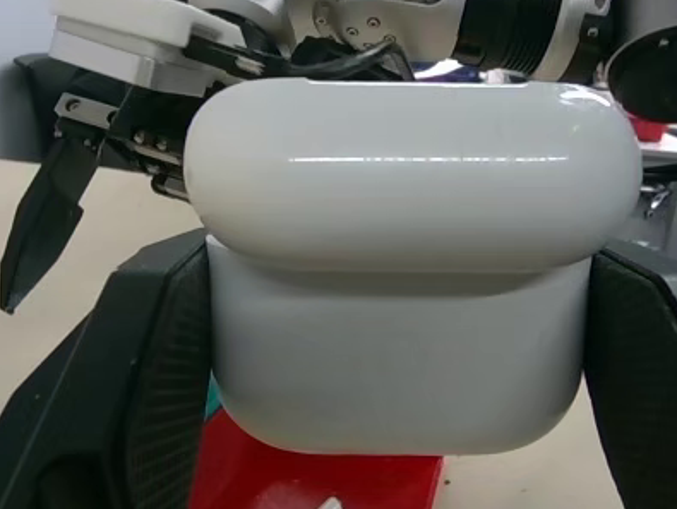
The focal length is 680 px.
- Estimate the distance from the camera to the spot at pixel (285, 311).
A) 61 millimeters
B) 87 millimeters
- B) 87 millimeters
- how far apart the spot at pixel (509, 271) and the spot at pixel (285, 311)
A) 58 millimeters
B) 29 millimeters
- B) 29 millimeters
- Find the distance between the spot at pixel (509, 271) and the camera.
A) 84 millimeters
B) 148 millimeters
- A) 84 millimeters
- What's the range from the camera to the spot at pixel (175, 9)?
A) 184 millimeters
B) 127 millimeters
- A) 184 millimeters
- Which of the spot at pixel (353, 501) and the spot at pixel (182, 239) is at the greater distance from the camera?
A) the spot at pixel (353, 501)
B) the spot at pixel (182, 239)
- A) the spot at pixel (353, 501)
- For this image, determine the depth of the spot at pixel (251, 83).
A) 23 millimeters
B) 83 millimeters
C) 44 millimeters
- B) 83 millimeters
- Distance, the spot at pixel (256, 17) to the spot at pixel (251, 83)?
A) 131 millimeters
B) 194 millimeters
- B) 194 millimeters
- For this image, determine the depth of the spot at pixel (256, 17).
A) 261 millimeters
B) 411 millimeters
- A) 261 millimeters
